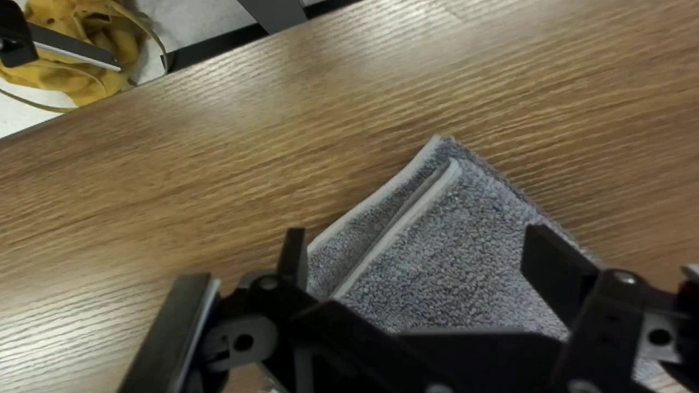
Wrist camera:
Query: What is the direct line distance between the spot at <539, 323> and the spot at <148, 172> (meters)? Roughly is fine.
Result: They're about 0.24 m apart.
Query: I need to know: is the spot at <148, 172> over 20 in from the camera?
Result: no
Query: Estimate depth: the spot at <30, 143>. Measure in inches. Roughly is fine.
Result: Looks like 9 in.
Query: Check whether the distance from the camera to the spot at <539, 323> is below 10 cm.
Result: no
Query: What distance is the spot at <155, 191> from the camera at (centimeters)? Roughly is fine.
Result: Roughly 24 cm from the viewpoint.
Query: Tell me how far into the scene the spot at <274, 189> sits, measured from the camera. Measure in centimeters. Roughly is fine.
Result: Somewhere near 24 cm.
